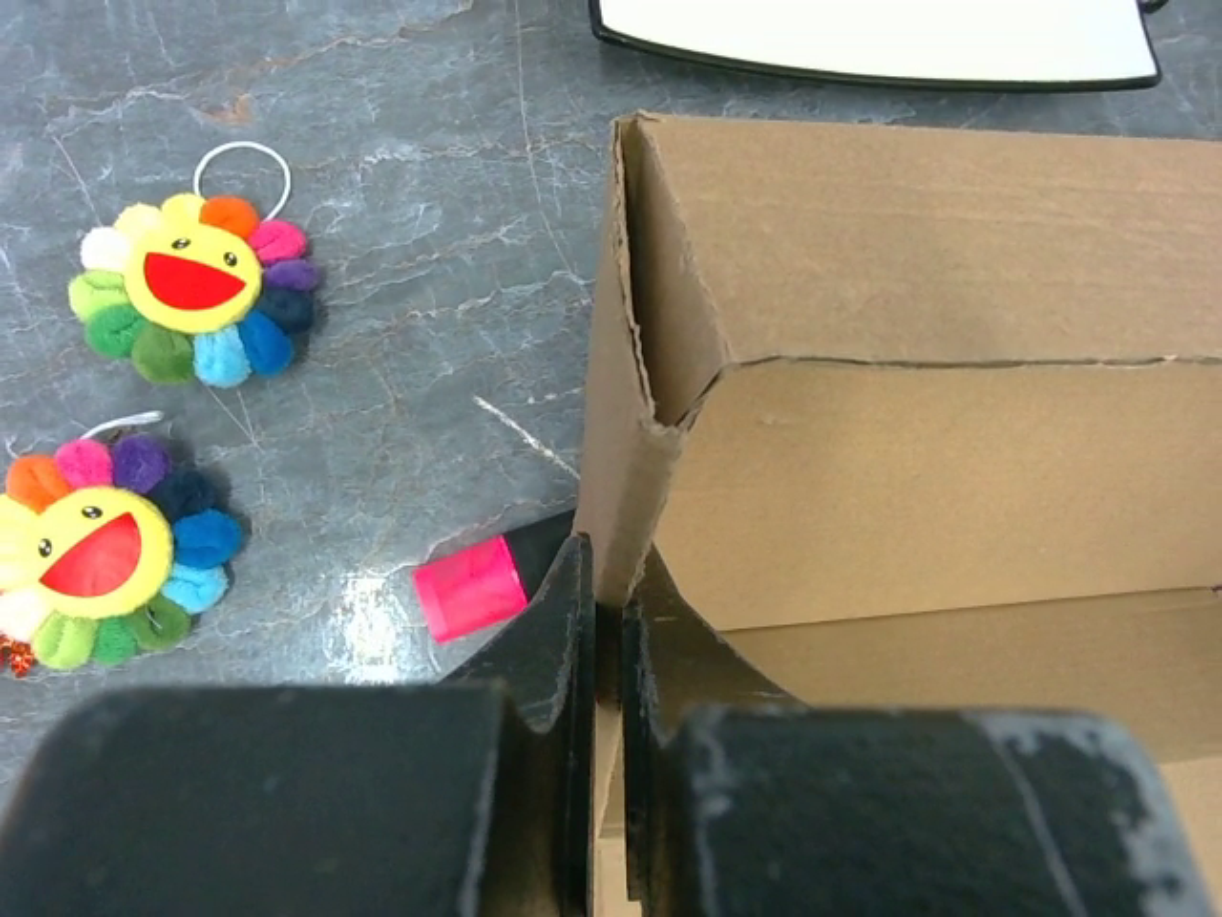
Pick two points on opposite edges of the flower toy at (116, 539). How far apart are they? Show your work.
True span ≈ 6.7 cm
Edge pixels: (110, 448), (125, 659)
Span in pixels = √((125 − 110)² + (659 − 448)²) = 212 px
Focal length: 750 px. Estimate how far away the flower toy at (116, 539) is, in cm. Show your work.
Distance = focal length × true span ÷ span in pixels = 750 × 6.7 ÷ 212 = 23.7 cm
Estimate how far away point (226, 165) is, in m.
0.263
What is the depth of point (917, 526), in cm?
22.1
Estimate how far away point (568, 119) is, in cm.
28.3
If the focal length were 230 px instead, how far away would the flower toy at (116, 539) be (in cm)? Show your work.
Distance = focal length × true span ÷ span in pixels = 230 × 6.7 ÷ 212 = 7.3 cm
